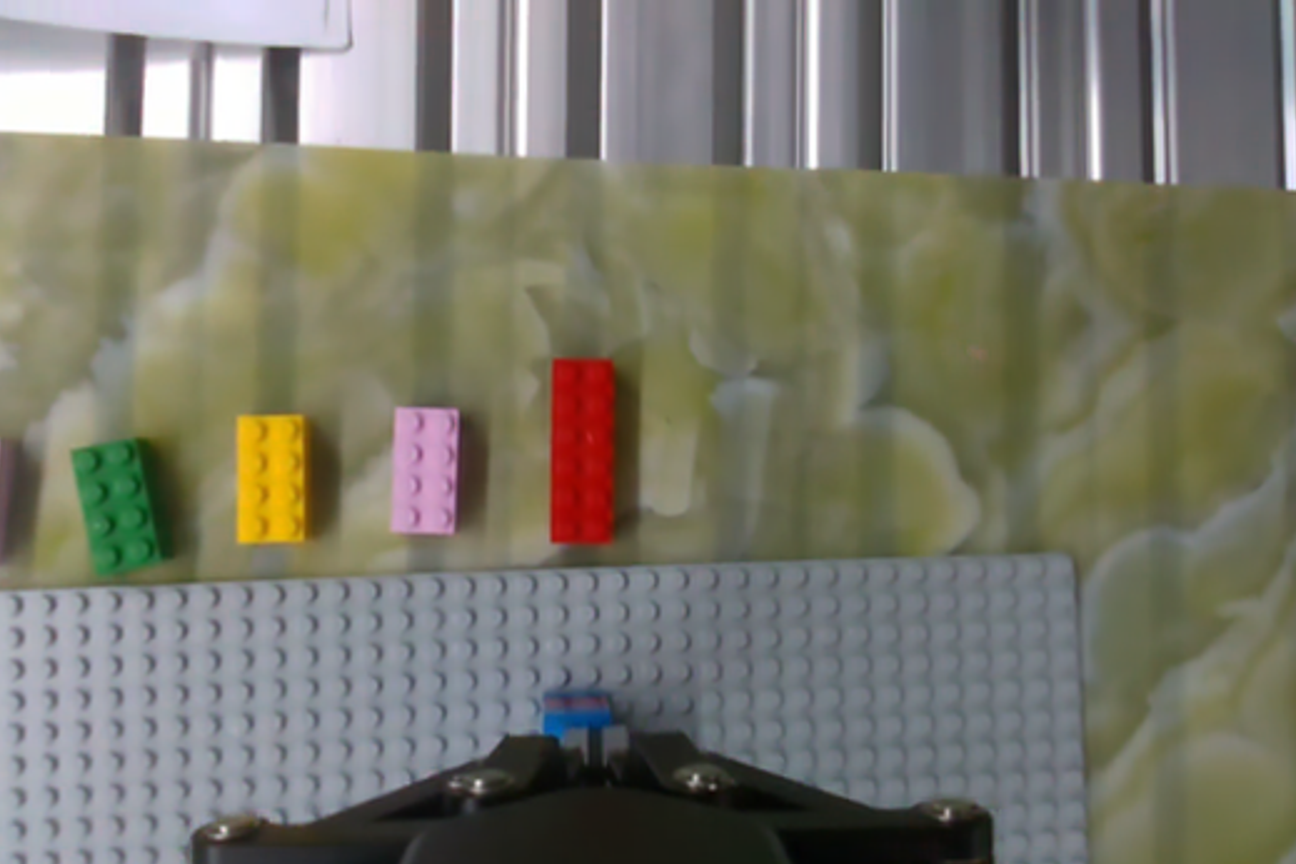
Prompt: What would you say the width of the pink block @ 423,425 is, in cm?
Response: Approximately 1.5cm

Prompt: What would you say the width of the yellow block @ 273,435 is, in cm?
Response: Approximately 1.6cm

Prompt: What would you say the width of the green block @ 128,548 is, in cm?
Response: Approximately 1.8cm

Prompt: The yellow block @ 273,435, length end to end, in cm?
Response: Approximately 3.1cm

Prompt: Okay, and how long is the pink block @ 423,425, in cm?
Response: Approximately 3.0cm

